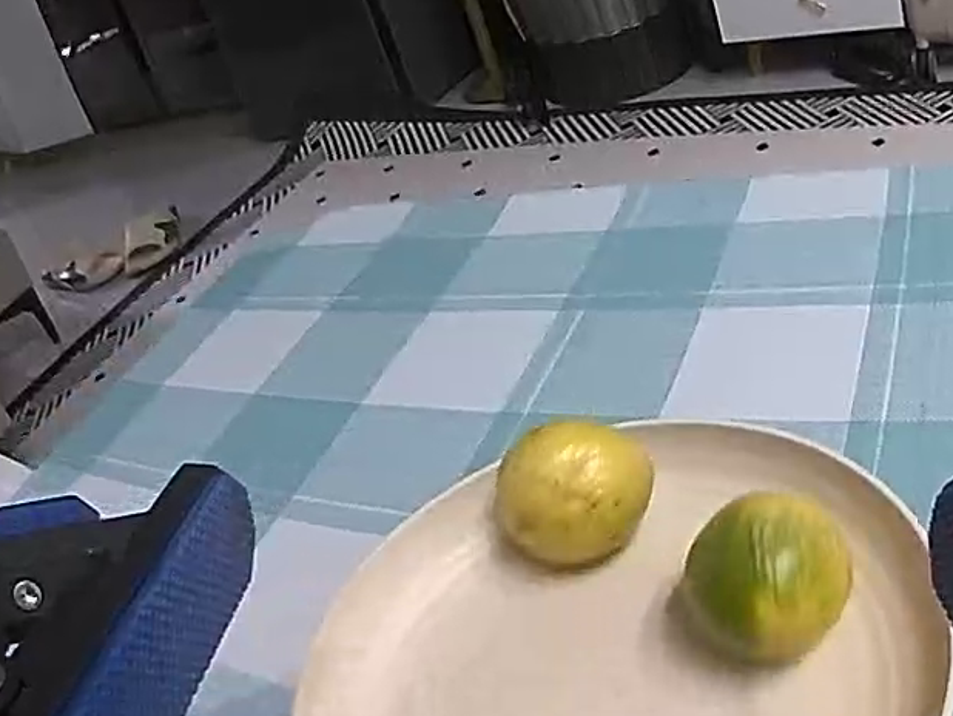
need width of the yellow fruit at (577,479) About 4.9cm.
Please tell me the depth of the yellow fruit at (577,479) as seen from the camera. Its depth is about 28.8cm.
